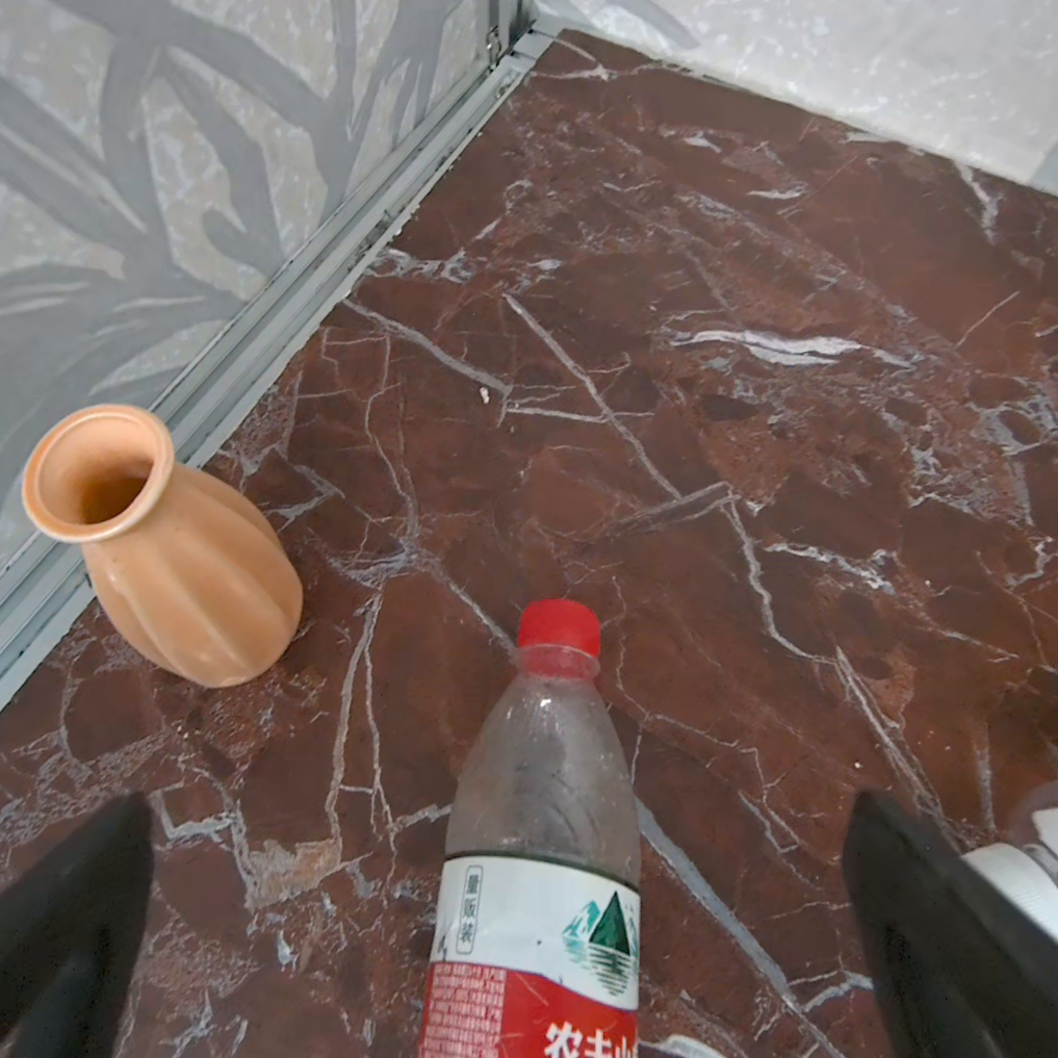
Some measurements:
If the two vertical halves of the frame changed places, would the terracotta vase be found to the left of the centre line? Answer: no
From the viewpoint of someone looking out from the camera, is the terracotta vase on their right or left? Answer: left
